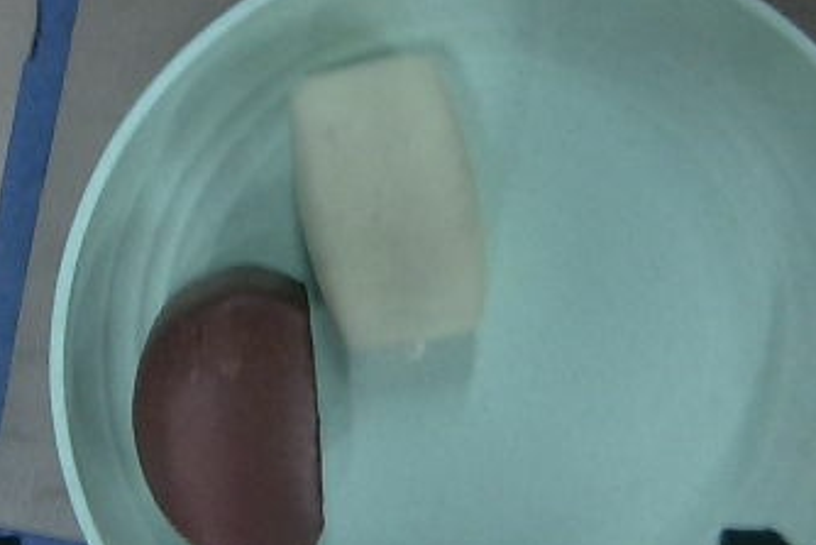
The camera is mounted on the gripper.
In image terms, the vertical direction the mint-green plate at (658, 370) must move to reach the pale cream bun at (394, 199) is up.
If the robot picked up the mint-green plate at (658, 370), it would carry it to the pale cream bun at (394, 199) by moving it to the left in the frame.
Carrying the pale cream bun at (394, 199) to the dark reddish-brown bun at (233, 421) means a horizontal move to the left in the frame.
